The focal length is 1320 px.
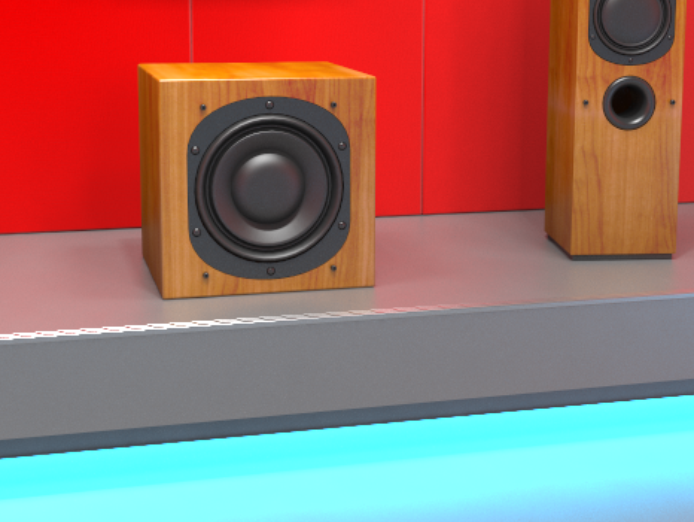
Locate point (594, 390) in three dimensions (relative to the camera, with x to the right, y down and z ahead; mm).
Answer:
(459, 237, 2438)

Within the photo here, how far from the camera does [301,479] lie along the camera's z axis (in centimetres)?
209

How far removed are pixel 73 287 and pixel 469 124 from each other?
1021 millimetres

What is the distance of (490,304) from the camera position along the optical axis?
7.01 ft

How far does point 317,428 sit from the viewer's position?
232 centimetres

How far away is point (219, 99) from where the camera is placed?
6.99ft

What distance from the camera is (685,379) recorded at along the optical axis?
8.14 ft

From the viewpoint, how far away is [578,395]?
2430 mm

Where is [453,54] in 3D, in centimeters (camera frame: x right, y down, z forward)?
(23, -45, 285)

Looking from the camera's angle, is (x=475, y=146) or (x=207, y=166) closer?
(x=207, y=166)

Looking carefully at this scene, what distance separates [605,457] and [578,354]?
0.57ft

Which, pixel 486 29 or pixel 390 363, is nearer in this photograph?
pixel 390 363

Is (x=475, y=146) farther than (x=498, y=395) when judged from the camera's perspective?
Yes

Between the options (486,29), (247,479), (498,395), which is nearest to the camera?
(247,479)

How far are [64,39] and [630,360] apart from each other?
4.20 ft

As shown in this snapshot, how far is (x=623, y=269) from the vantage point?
2396 mm

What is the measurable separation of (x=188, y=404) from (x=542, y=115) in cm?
124

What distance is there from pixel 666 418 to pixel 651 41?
684mm

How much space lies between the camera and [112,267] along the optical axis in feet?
7.91

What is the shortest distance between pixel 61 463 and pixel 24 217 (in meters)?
0.70

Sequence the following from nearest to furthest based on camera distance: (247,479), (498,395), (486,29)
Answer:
(247,479)
(498,395)
(486,29)

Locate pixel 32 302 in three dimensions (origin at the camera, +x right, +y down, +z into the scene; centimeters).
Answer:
(-51, 6, 217)

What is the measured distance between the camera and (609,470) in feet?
6.95
